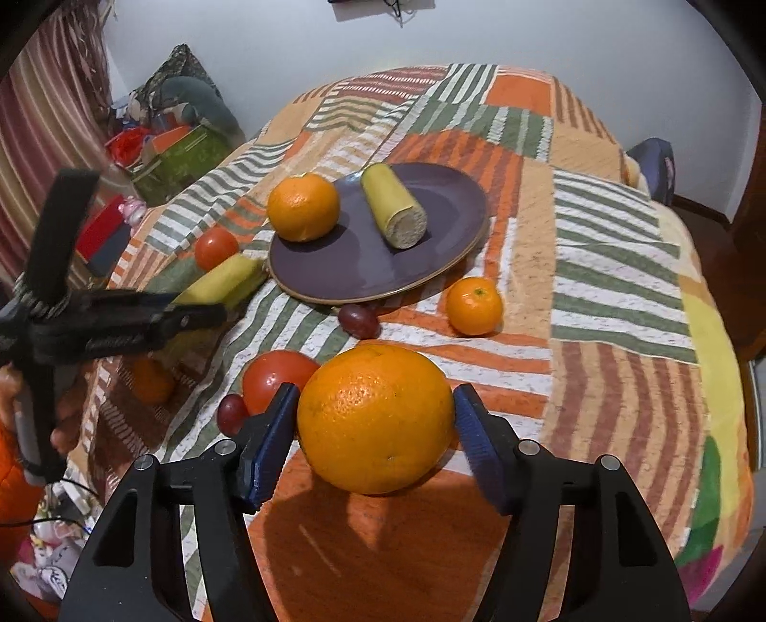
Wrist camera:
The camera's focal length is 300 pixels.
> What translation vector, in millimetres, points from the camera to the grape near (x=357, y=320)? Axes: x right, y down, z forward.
(-10, 2, 179)
